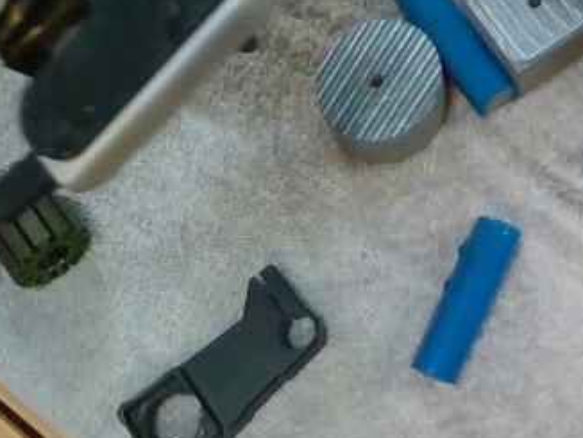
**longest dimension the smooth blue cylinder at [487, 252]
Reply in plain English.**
The estimated length of the smooth blue cylinder at [487, 252] is 0.065 metres.

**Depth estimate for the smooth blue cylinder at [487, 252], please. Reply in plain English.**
The distance between the lens and the smooth blue cylinder at [487, 252] is 0.418 metres.

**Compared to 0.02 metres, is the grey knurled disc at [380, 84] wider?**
yes

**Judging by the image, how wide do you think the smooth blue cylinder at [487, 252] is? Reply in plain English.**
The span of the smooth blue cylinder at [487, 252] from edge to edge is 0.019 metres.

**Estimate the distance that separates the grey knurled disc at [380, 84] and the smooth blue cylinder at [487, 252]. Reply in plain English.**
The segment joining the grey knurled disc at [380, 84] and the smooth blue cylinder at [487, 252] has a length of 0.078 metres.

